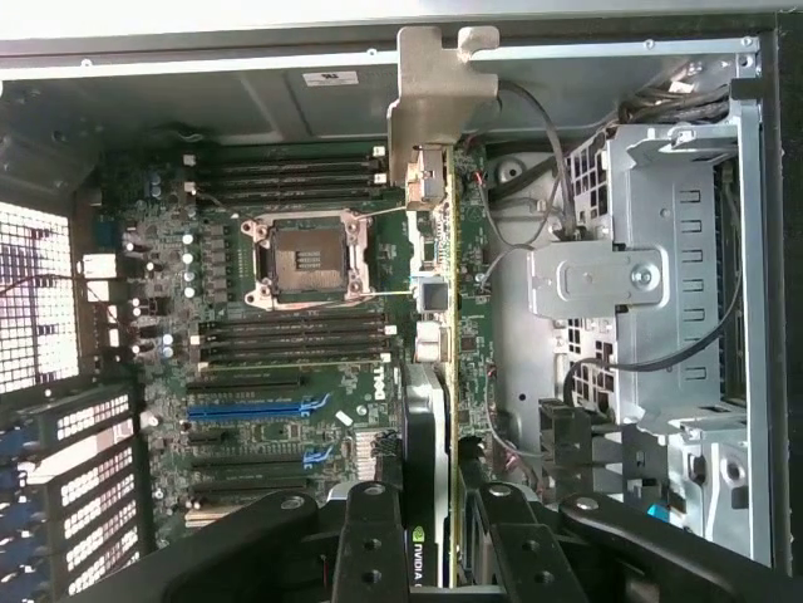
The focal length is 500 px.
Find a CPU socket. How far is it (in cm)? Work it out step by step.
Position in the image: (310, 264)
Edges: (254, 262), (364, 256)
Span in the image = √((364 - 254)² + (262 - 256)²) = 110 px
Actual span ≈ 8.7 cm
Depth = focal length · actual span / span in the image = 500 · 8.7 / 110 = 39.5 cm
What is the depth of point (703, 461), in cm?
30.6
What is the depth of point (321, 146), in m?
0.39
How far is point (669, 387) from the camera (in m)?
0.32
